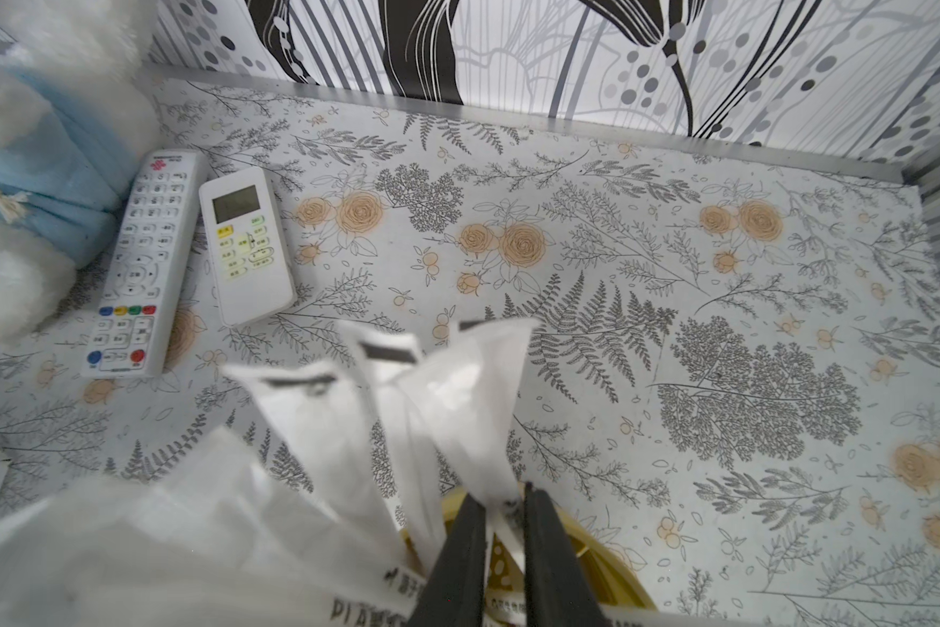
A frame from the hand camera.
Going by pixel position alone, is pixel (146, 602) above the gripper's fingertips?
Nope.

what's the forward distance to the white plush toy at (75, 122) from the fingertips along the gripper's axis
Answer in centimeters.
It's 21.0 cm.

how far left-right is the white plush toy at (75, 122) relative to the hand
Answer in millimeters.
299 mm to the left, roughly.

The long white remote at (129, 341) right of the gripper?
nope

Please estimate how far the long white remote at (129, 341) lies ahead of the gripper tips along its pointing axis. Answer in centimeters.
16.0 cm in the pointing direction.

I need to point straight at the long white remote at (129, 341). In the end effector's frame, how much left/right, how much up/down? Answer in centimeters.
It's 27.7 cm to the left and 5.2 cm down.

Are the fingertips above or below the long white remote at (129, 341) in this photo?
In the photo, the fingertips are below the long white remote at (129, 341).

